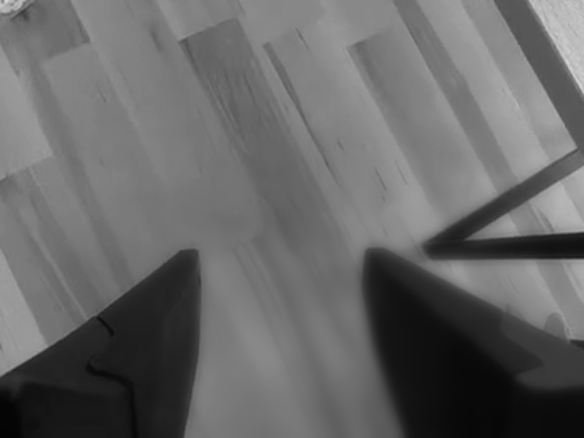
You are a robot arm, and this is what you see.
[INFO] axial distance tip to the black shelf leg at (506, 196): 20cm
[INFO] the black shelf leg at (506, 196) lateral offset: 15cm right
